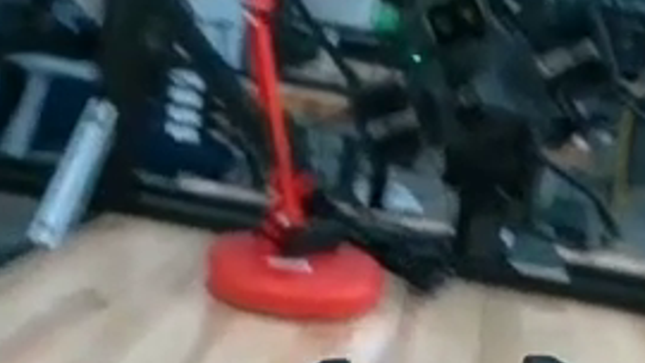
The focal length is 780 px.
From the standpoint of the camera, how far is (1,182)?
81.9 centimetres

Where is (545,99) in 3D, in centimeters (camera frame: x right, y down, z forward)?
(16.3, -5.9, 56.3)

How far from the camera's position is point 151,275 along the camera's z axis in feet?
2.108

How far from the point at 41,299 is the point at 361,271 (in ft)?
0.807

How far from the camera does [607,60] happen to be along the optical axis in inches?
21.50

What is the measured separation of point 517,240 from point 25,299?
46.5 cm

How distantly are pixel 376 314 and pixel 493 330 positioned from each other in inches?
3.82

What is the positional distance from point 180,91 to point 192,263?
18.8 centimetres

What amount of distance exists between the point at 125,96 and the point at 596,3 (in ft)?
1.445

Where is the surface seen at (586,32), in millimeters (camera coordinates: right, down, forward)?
(186, -104, 547)

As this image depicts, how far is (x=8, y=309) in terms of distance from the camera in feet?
1.795

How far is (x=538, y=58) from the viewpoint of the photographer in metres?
0.554

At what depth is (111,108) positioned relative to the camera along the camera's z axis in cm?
76.5

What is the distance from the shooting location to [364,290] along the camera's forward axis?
61.2 cm

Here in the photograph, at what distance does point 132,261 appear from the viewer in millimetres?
667

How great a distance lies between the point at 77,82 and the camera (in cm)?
81.7

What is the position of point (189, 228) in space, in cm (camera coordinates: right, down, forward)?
(-12.8, 4.7, 77.2)

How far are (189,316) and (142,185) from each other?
10.59 inches
